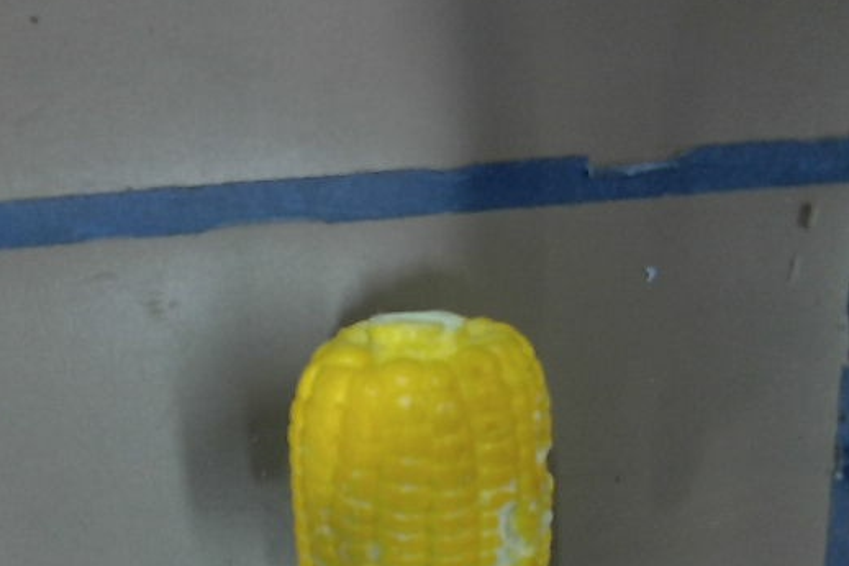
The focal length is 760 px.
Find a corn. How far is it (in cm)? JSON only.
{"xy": [423, 484], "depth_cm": 13.0}
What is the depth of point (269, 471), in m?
0.18
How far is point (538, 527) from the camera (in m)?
0.14
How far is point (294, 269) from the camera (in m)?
0.17
